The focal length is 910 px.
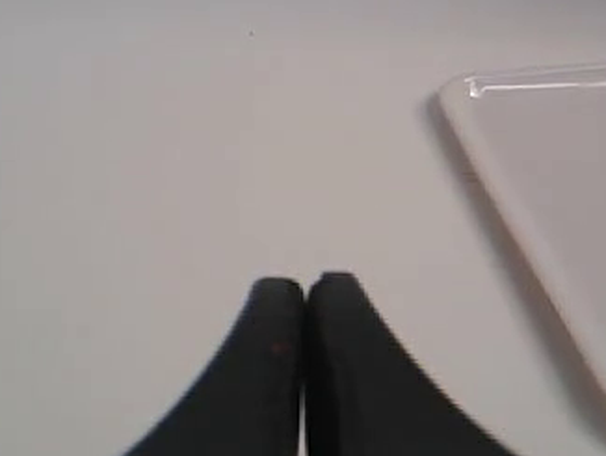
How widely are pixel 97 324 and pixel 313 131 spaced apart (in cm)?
16.1

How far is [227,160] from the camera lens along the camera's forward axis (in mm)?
445

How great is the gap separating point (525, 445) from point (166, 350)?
0.133m

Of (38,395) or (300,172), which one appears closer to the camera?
(38,395)

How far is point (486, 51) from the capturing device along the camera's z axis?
536 mm

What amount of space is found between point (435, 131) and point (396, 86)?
47 millimetres

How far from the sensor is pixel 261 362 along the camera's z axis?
9.8cm

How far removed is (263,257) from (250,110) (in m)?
0.115

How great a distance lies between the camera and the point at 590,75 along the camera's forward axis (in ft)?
1.657

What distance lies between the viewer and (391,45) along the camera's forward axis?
0.538 meters

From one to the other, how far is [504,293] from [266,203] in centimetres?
11.3

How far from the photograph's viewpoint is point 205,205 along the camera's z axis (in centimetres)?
41.7

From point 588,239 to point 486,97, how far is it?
0.395 feet

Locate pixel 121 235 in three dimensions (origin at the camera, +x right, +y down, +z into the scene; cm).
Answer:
(-7.9, 0.3, 40.1)

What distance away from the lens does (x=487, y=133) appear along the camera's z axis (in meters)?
0.467

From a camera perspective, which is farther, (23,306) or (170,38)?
(170,38)

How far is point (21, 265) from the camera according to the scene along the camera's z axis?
0.386 metres

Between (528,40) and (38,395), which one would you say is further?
(528,40)

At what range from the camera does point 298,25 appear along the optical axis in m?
0.556

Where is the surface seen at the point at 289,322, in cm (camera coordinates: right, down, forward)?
(-0.2, 1.1, 11.0)

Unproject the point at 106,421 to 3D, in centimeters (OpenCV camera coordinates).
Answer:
(-6.8, 6.6, 32.6)
